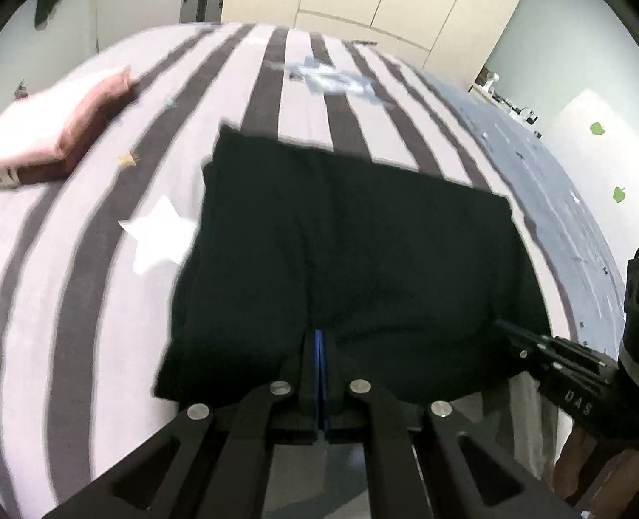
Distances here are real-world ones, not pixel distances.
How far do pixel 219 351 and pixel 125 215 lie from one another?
138 millimetres

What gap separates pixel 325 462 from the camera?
11.5 centimetres

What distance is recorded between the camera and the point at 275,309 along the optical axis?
0.420 feet

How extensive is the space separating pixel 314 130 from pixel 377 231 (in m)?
0.162

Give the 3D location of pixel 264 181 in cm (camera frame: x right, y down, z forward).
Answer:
(-3.7, -5.3, 16.8)

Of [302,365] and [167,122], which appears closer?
[302,365]

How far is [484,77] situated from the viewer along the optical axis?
3.985ft

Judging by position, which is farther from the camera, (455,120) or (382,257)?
(455,120)

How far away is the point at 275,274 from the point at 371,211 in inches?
3.52

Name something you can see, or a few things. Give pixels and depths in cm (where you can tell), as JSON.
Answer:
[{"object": "bed cover", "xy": [88, 284]}, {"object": "folded pink garment", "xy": [53, 123]}, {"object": "black garment", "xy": [346, 259], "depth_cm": 16.1}]

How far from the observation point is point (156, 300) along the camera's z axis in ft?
0.447

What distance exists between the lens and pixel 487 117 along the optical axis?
61.3 cm

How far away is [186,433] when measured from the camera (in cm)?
5.1

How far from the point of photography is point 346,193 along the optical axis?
18.9 centimetres

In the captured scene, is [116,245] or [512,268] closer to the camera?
[116,245]

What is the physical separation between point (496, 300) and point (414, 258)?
8.7 cm

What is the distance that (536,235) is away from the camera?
0.312m

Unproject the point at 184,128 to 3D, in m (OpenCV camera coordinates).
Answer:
(-0.142, -0.140, 0.224)
